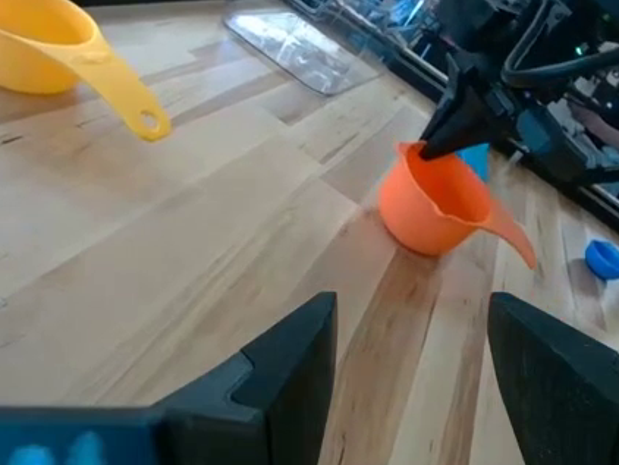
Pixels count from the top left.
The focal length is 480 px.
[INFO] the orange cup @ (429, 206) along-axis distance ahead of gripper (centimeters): 24
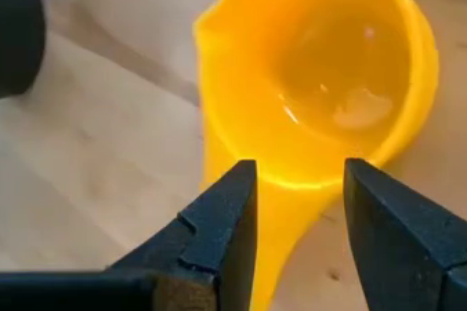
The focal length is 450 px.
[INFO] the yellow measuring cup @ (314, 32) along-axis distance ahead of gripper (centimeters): 6
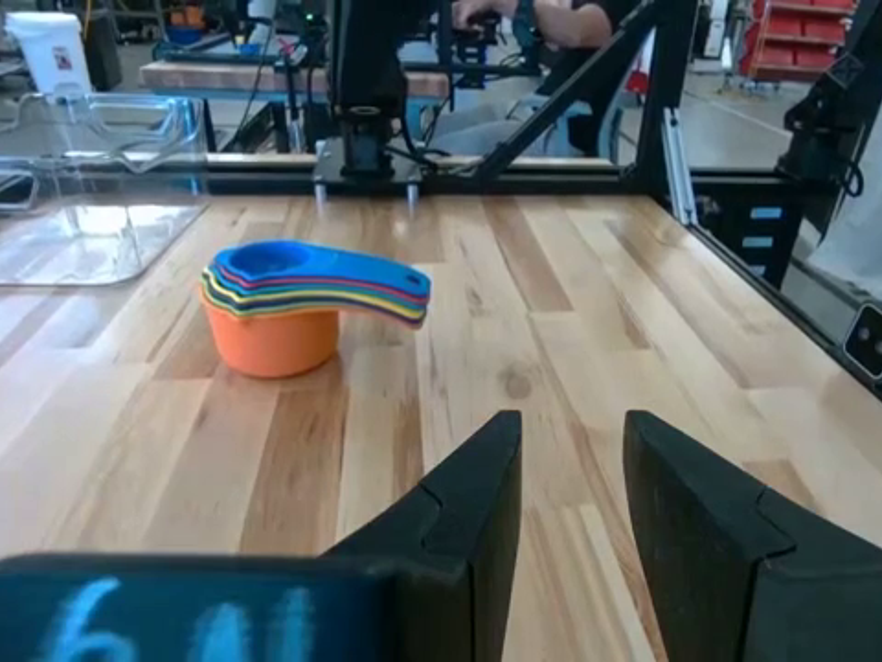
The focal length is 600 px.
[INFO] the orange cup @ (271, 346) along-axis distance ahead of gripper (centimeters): 25
